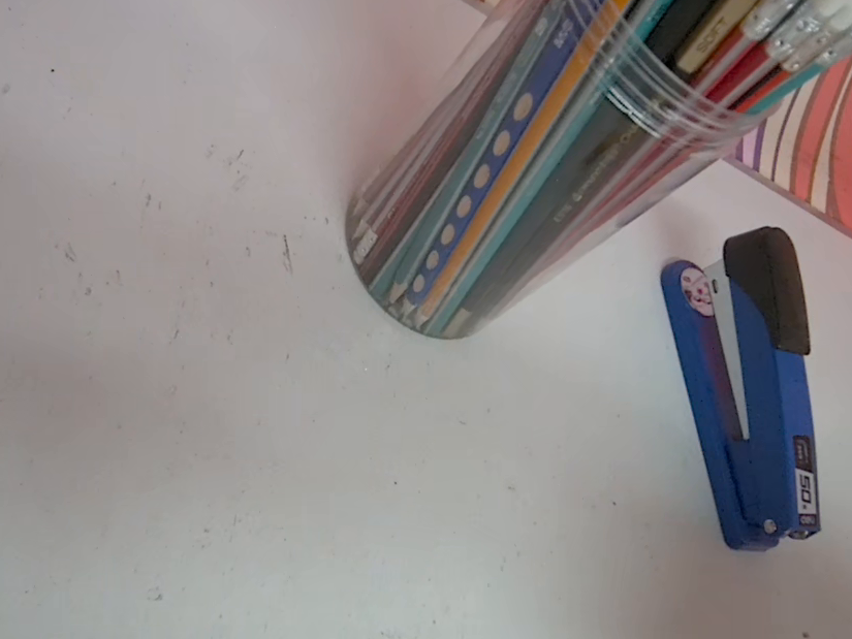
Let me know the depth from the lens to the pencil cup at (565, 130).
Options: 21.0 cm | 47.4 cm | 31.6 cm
21.0 cm
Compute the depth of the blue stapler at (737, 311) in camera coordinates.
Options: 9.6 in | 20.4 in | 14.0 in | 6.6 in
14.0 in
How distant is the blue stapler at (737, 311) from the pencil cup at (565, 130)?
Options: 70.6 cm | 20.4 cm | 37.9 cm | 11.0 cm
20.4 cm
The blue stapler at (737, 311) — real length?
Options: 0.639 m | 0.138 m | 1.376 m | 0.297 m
0.138 m
